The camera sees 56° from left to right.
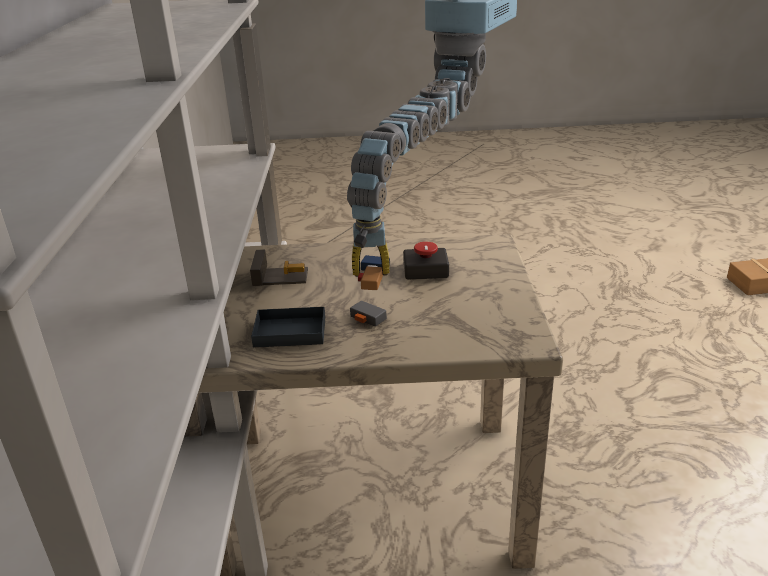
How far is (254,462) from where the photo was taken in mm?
2574

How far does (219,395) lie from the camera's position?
1797 millimetres

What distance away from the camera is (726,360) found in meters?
2.99

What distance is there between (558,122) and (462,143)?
33.98 inches

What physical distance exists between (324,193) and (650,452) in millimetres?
2843

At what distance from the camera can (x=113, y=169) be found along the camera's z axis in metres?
0.99

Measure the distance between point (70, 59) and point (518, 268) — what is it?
1.31m

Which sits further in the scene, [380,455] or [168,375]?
[380,455]

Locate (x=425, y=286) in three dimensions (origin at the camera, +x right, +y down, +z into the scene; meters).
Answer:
(0.119, -0.004, 2.062)

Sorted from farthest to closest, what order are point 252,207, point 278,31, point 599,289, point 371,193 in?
point 278,31, point 599,289, point 252,207, point 371,193

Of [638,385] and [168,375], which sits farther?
[638,385]

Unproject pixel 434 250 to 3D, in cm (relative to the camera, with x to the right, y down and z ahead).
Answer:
(14.7, -10.9, 208.1)

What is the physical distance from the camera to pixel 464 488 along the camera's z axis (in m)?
2.43

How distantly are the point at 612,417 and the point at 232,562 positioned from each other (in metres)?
1.47

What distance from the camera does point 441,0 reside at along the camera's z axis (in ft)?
7.10

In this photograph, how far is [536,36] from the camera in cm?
541.5

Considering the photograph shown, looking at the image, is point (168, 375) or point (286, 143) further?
point (286, 143)

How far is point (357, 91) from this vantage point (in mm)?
5585

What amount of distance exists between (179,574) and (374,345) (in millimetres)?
685

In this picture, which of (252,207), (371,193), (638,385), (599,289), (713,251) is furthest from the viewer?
(713,251)

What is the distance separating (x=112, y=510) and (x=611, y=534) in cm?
165.4

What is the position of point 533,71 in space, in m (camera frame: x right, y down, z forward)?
(1.157, -1.676, 5.545)

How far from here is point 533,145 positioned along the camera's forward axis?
540.5 centimetres
